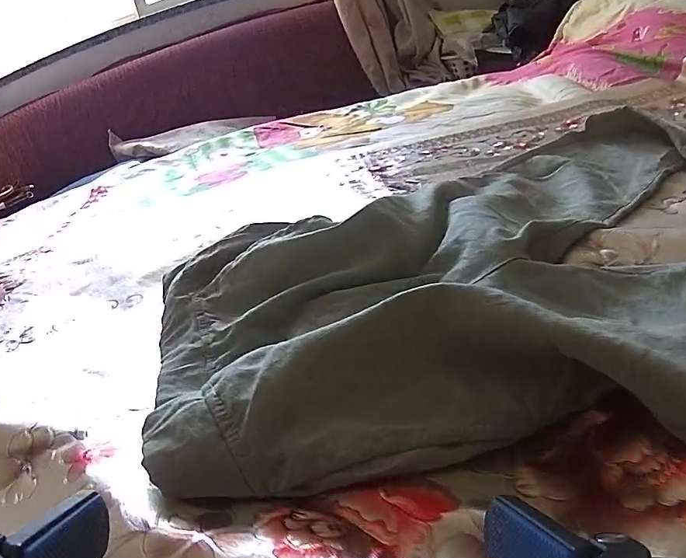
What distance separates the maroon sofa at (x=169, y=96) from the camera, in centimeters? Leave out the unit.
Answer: 196.1
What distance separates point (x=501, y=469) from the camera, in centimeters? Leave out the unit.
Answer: 23.4
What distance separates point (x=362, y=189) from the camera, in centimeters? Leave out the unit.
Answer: 61.6
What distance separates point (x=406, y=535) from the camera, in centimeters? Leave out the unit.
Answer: 20.7
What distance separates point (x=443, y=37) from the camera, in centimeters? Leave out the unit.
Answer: 200.4
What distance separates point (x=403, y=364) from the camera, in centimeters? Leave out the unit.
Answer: 25.5
